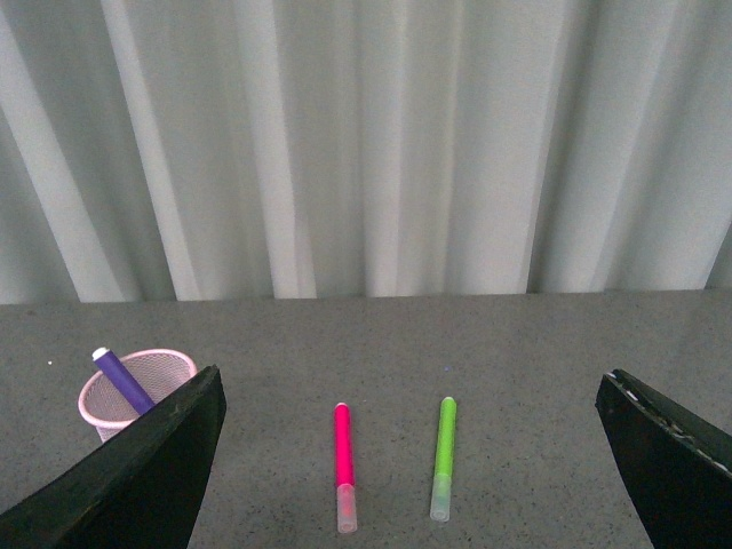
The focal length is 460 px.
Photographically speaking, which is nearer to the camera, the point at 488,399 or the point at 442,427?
the point at 442,427

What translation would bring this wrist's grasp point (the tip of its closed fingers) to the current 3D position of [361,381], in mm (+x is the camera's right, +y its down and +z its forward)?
(-12, 93, 417)

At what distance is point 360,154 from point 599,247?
35.8 centimetres

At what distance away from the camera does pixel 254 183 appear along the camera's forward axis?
635 millimetres

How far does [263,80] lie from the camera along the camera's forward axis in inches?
20.23

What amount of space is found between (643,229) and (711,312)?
147mm

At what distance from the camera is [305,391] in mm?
504

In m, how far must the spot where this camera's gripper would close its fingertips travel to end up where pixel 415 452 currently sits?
0.362

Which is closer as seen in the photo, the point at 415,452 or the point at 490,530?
the point at 490,530

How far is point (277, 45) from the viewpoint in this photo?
48.5 cm

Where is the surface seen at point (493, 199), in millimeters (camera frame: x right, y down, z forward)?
(172, -109, 615)

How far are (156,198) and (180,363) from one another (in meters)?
0.277

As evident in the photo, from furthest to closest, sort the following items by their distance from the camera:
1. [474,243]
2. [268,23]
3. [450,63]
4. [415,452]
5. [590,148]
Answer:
[474,243] → [590,148] → [450,63] → [268,23] → [415,452]

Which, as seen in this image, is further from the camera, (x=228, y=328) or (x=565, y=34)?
(x=228, y=328)

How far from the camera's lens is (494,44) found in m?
0.519

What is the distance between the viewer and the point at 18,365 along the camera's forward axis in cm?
54.7

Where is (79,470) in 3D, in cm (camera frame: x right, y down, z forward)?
(-4.3, 2.9, 6.8)

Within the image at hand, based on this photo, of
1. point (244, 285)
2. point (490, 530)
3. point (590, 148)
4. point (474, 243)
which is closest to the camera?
point (490, 530)

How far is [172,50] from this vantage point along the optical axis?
510mm

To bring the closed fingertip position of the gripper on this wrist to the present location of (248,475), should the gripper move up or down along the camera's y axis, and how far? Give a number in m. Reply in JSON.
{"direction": "down", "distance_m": 0.155}

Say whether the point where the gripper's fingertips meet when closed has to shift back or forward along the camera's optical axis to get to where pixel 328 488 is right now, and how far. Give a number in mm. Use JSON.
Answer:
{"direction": "forward", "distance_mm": 297}

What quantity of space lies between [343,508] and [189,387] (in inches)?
12.98

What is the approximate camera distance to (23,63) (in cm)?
49.7

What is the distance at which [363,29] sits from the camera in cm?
52.0

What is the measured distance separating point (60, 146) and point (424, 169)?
1.486ft

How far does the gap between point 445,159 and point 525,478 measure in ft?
1.312

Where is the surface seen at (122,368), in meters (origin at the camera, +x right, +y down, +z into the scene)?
(-0.178, 0.065, 0.330)
